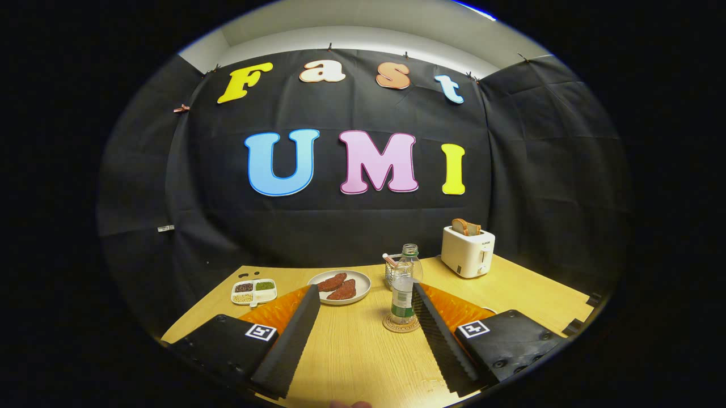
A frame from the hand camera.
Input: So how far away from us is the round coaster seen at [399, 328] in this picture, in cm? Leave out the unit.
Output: 32.1
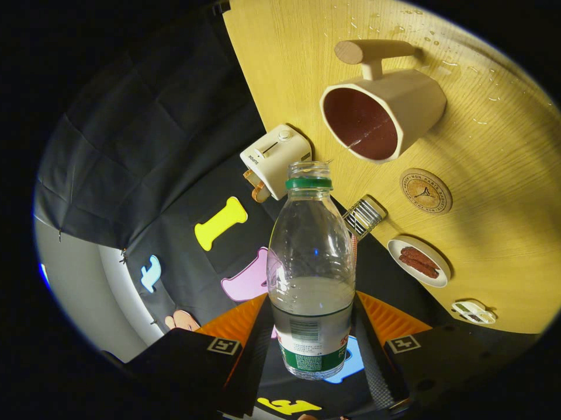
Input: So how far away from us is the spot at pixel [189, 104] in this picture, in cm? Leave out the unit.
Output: 66.7
